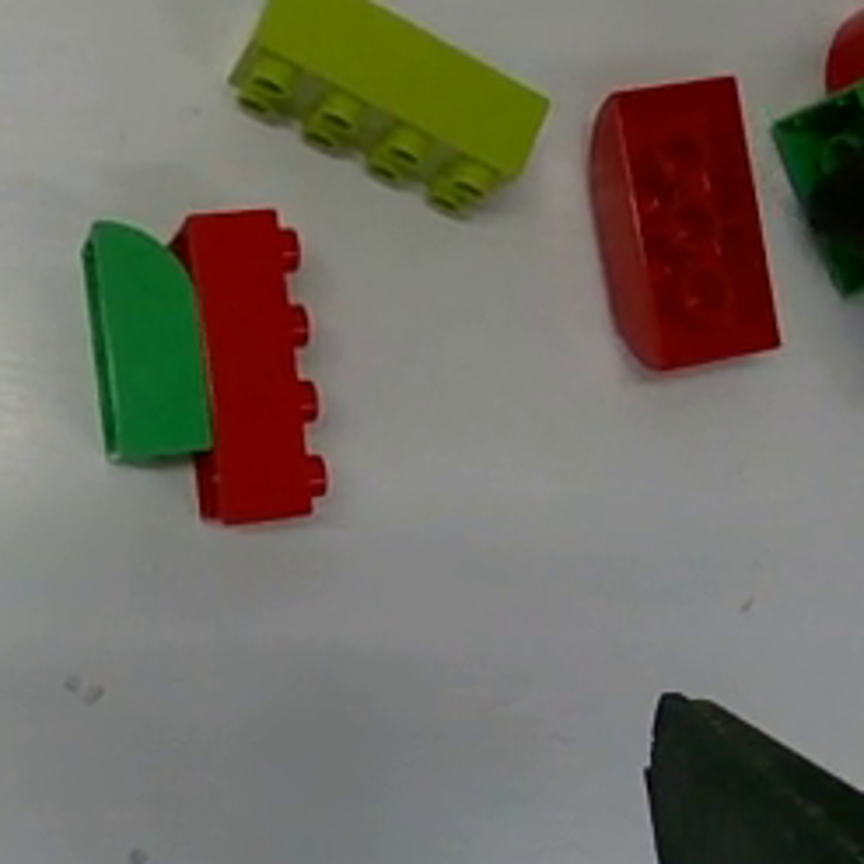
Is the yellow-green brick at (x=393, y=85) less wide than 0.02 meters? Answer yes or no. No
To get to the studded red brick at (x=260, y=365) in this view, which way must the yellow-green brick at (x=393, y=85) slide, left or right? Left
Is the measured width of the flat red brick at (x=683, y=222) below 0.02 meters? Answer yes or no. No
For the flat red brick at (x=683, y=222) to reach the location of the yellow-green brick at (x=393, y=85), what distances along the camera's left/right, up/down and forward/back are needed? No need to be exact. Left by 0.07 meters, up by 0.02 meters, back by 0.03 meters
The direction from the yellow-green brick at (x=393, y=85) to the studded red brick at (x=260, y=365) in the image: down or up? Down
